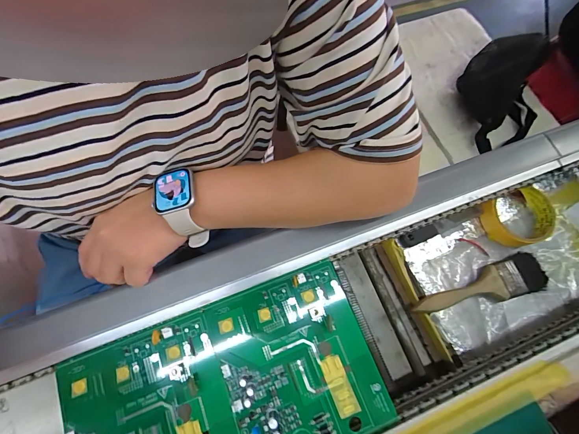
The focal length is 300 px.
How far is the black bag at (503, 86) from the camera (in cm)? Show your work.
Opposite edges: (503, 36), (503, 145)
True span across the view ≈ 21.6 cm
Span in the image = 145 − 36 = 109 px
Distance from the camera = focal length × true span ÷ span in the image = 300 × 21.6 ÷ 109 = 59.4 cm
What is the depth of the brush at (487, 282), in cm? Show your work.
Opposite edges: (410, 309), (545, 272)
True span across the view ≈ 17.8 cm
Span in the image = √((545 − 410)² + (309 − 272)²) = 140 px
Distance from the camera = focal length × true span ÷ span in the image = 300 × 17.8 ÷ 140 = 38.1 cm
